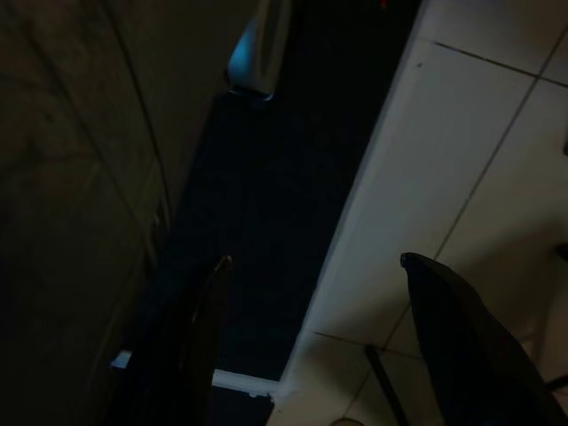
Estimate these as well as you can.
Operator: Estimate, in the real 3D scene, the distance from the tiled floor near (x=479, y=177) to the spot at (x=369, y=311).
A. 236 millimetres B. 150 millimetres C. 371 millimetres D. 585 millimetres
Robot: C
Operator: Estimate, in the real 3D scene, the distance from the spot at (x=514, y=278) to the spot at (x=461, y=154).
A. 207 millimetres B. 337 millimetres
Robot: B
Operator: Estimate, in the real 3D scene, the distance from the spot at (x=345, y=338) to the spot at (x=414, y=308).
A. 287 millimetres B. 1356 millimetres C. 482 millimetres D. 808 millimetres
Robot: D
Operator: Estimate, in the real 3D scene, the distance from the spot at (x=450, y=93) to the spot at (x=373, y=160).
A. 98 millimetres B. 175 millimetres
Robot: B
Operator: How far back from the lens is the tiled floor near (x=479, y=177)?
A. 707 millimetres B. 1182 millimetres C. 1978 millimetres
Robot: A
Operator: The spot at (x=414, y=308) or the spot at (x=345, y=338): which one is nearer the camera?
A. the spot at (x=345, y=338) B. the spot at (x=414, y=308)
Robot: B
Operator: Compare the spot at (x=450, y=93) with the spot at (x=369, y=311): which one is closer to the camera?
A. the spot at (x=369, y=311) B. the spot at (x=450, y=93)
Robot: B
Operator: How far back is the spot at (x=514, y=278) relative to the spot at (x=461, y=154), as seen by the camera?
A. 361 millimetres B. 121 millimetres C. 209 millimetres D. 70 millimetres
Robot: B
